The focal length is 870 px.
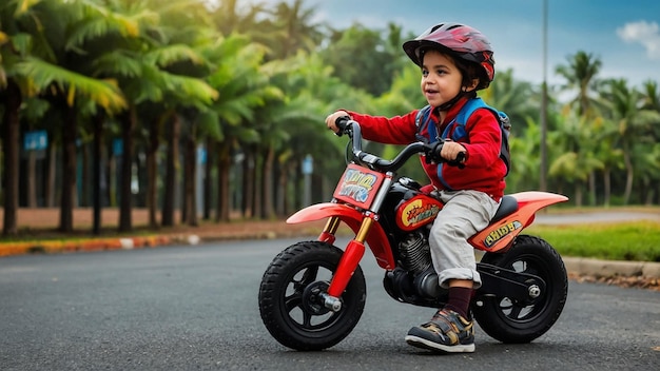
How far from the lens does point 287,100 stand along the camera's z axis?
30.7 meters

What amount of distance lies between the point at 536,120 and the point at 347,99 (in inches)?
948

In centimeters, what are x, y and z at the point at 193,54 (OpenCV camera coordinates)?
(-303, -291, 1941)

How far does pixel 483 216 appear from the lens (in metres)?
4.45

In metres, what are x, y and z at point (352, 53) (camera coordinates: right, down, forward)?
(1.59, -9.28, 61.38)

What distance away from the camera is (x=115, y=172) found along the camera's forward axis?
50594 mm

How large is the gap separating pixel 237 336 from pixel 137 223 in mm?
22204

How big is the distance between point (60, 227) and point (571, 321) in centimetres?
1629

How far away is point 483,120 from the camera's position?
4.27 metres

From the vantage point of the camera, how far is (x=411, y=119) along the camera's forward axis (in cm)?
463

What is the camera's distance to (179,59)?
20.8 m

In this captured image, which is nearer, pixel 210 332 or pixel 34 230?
pixel 210 332

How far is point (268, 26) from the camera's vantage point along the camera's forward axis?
5475 cm

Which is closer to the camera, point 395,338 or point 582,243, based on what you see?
point 395,338

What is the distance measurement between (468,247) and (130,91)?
51.8 feet

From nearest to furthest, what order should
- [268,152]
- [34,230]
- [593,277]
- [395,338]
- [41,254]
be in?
1. [395,338]
2. [593,277]
3. [41,254]
4. [34,230]
5. [268,152]

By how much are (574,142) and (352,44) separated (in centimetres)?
1699

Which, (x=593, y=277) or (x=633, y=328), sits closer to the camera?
(x=633, y=328)

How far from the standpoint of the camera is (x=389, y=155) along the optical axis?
129 feet

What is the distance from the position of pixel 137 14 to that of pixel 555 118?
5069cm

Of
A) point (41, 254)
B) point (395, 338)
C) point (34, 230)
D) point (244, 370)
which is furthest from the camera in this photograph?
point (34, 230)

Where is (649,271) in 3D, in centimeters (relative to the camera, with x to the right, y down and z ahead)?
(324, 87, 886)

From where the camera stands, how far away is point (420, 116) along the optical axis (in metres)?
4.58
